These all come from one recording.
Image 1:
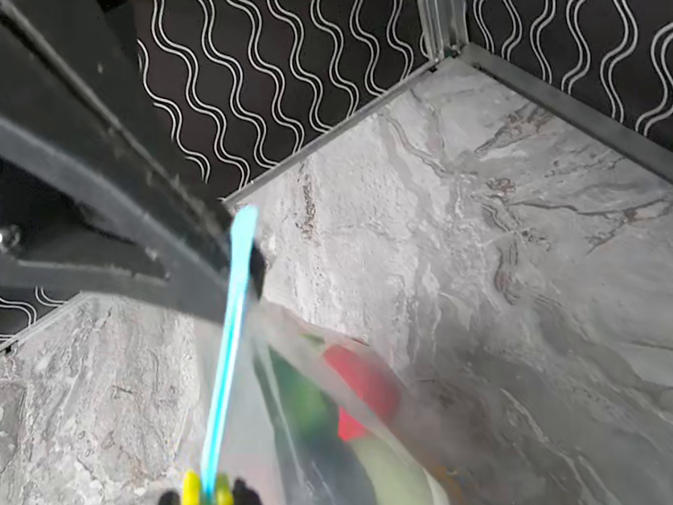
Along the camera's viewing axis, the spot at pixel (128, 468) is 0.458 m out.
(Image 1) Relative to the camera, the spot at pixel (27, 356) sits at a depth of 0.557 m.
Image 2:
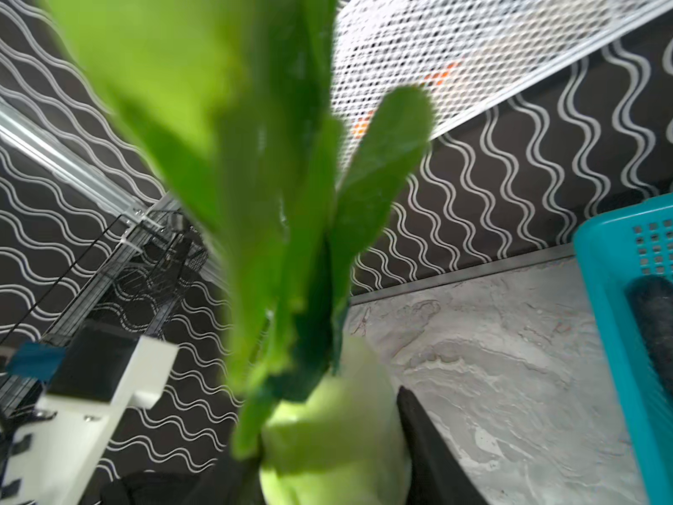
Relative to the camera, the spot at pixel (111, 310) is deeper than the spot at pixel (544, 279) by 0.124 m.
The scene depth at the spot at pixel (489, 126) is 0.347 m.
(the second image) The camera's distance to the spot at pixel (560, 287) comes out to 0.386 m.
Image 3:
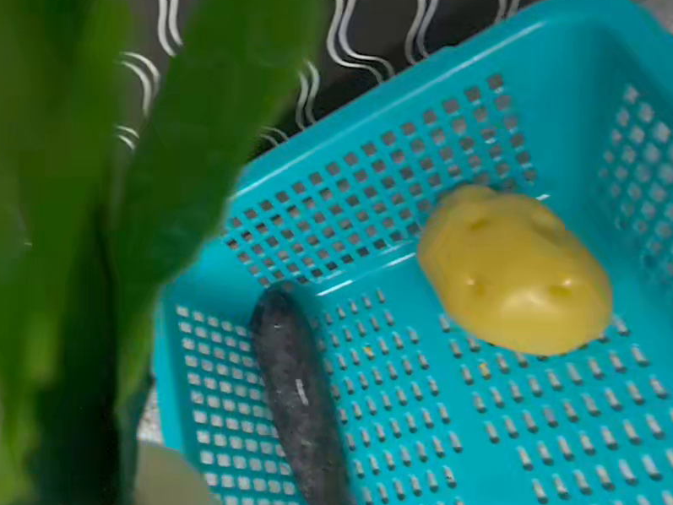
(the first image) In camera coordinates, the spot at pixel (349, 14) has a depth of 0.625 m.
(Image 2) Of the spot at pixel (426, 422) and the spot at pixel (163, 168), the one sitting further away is the spot at pixel (426, 422).
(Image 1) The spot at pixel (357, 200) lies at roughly 0.566 m from the camera.
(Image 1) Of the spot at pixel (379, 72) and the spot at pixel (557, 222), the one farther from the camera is the spot at pixel (379, 72).
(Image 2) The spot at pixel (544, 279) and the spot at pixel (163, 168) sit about 0.482 m from each other.
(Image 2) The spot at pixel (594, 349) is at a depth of 0.329 m.
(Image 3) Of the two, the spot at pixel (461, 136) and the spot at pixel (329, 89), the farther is the spot at pixel (329, 89).
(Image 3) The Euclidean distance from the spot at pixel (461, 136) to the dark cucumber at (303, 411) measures 0.168 m.
